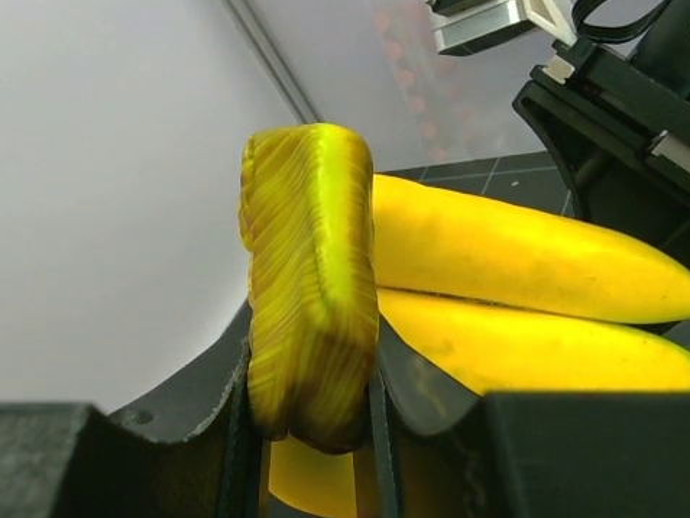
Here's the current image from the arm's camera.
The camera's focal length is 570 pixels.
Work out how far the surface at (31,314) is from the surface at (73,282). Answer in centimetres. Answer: Roughly 5.6 cm
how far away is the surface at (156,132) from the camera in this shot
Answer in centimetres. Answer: Roughly 72.2 cm
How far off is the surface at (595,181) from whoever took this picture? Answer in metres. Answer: Roughly 0.220 m
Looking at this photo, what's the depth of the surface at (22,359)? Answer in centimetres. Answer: Roughly 59.2 cm
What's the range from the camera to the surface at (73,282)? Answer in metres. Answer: Roughly 0.635 m
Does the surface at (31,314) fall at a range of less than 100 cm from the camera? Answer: Yep
